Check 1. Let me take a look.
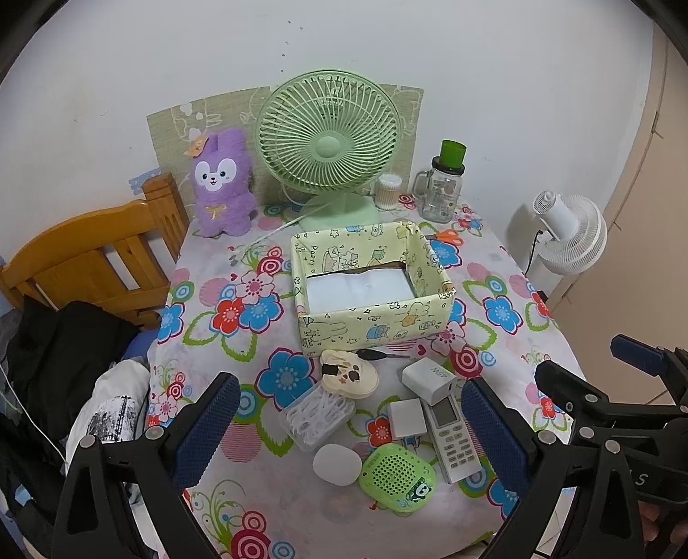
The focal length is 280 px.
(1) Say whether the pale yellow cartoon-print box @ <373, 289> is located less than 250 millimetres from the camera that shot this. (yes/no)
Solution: no
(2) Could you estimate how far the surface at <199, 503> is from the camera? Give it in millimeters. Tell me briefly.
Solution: 213 millimetres from the camera.
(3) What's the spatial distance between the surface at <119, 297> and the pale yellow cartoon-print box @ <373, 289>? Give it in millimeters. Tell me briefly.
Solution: Looks like 791 millimetres.
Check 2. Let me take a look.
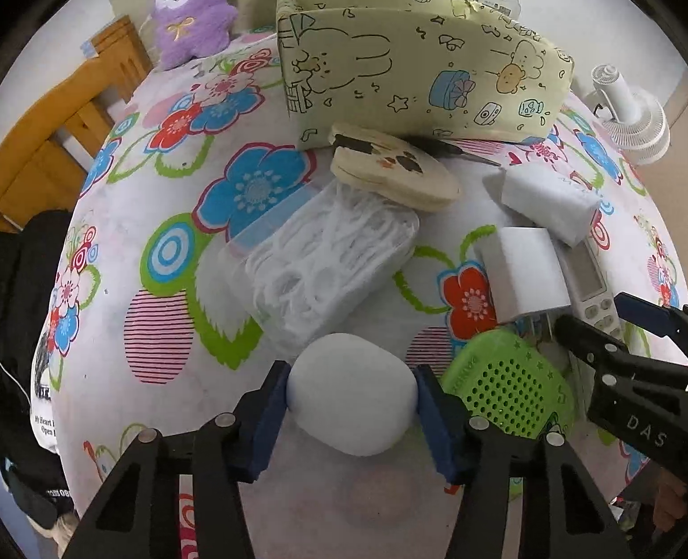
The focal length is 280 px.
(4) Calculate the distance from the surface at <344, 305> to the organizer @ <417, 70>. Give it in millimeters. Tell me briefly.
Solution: About 132 millimetres, straight-line.
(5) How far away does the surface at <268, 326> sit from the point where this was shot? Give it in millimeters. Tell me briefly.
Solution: I'd estimate 122 millimetres.
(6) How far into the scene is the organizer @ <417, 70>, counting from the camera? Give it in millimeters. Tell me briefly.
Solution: Somewhere near 113 millimetres.
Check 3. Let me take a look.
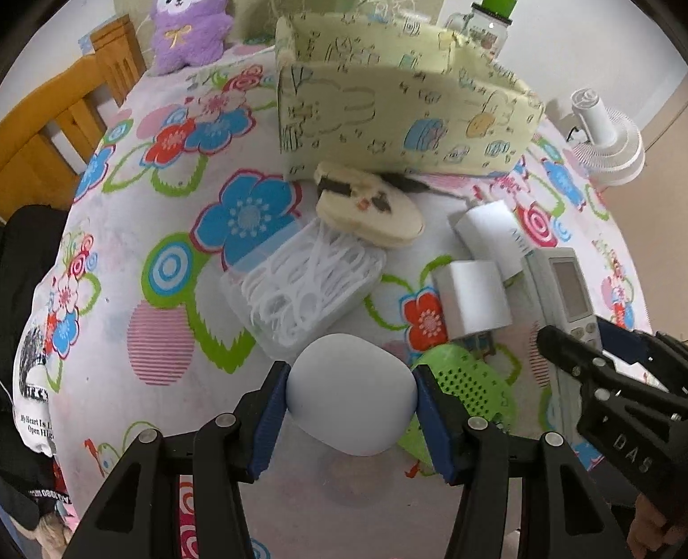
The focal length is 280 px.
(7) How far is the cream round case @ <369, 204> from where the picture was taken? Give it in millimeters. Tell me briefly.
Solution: About 159 millimetres.
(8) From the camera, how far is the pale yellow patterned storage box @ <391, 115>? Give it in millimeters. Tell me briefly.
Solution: I'd say 146 millimetres.
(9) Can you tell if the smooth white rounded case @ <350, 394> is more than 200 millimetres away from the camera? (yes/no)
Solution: no
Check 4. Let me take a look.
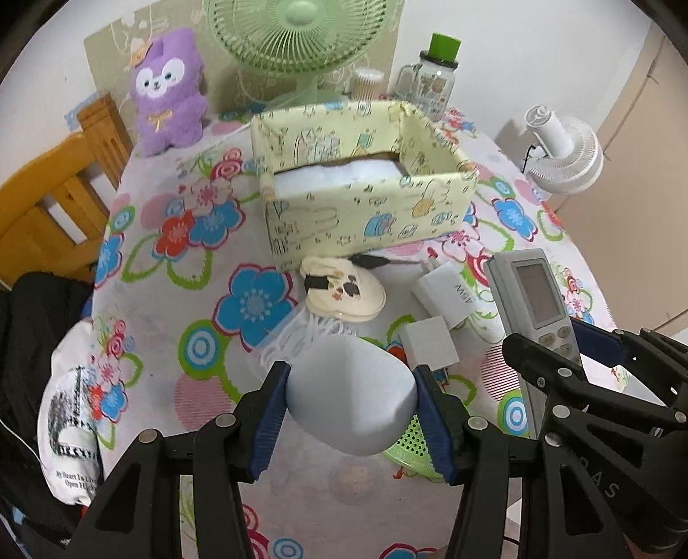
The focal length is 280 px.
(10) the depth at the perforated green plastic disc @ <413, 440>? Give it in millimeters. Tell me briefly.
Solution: About 191 millimetres from the camera.
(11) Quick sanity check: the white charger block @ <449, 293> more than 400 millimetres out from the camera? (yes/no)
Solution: no
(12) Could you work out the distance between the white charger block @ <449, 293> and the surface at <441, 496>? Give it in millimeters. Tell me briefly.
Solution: ~188 millimetres
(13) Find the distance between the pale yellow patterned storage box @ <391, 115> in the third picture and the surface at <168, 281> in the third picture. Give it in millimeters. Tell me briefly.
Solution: ~179 millimetres
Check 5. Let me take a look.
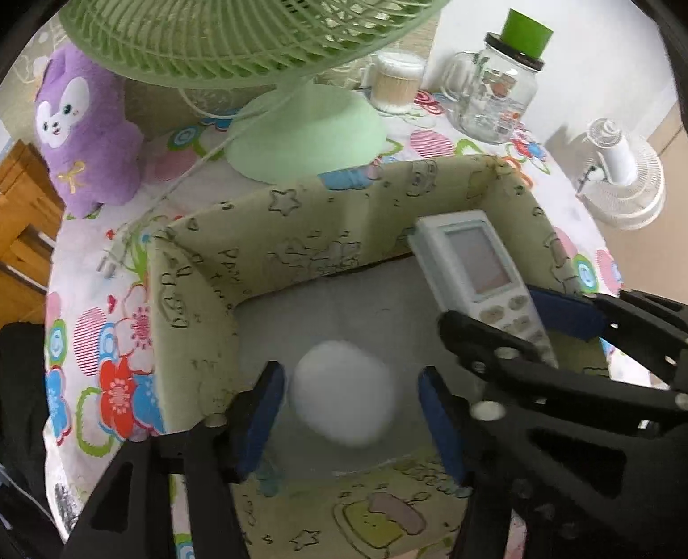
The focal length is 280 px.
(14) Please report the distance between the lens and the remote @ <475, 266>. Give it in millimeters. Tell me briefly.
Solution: I'd say 117 millimetres.
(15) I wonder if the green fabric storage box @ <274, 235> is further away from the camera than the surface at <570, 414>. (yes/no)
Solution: yes
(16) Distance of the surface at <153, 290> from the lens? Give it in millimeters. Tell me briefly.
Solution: Depth: 91 millimetres.
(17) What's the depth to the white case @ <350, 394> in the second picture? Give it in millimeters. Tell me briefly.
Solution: 100 millimetres from the camera.
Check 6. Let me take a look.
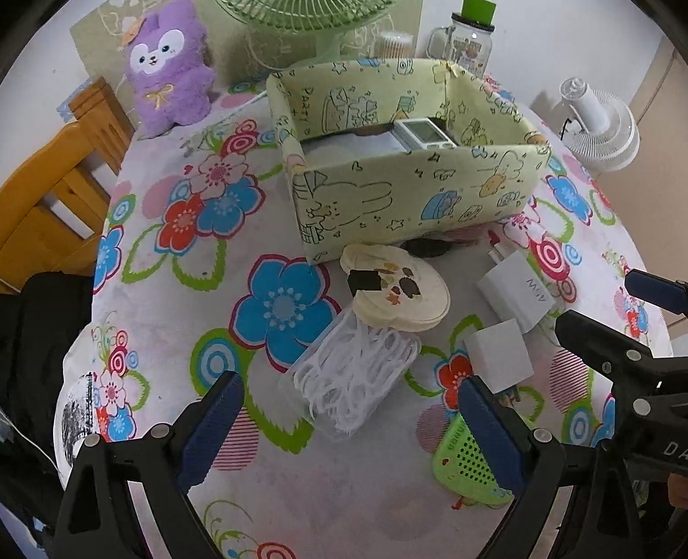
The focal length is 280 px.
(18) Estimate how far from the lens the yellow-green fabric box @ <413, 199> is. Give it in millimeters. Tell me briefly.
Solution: Somewhere near 164 millimetres.
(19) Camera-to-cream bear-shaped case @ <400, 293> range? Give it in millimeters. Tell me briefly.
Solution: The depth is 171 millimetres.
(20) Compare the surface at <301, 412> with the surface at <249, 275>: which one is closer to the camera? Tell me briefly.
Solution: The nearer one is the surface at <301, 412>.
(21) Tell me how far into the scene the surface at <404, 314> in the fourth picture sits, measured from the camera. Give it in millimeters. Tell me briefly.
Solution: About 255 millimetres.
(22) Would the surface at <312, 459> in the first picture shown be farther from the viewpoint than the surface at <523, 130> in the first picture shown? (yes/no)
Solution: no
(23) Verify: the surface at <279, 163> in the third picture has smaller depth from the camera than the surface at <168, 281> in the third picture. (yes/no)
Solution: no
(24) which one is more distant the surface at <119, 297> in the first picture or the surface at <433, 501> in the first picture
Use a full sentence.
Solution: The surface at <119, 297> in the first picture is the more distant one.
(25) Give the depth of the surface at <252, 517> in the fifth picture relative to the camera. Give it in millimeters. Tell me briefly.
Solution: It's about 82 millimetres away.
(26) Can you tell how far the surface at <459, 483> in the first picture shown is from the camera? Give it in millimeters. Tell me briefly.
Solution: Somewhere near 242 millimetres.
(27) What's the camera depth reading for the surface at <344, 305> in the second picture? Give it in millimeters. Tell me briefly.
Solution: Looks like 118 millimetres.
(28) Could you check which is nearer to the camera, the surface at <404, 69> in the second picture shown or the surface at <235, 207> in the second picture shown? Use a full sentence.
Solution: The surface at <404, 69> in the second picture shown is closest.
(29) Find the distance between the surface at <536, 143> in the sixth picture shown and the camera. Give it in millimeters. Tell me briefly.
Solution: Depth: 156 millimetres.
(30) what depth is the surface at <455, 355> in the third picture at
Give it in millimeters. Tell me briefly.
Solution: The depth is 153 millimetres.
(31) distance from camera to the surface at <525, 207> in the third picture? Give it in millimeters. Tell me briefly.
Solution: It's 221 millimetres away.
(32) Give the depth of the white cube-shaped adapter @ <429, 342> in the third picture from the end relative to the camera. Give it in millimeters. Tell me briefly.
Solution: Somewhere near 219 millimetres.
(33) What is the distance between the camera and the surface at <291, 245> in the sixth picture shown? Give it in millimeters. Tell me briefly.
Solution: Estimated at 220 millimetres.
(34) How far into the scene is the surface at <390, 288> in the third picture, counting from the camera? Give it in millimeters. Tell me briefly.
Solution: Close to 173 millimetres.
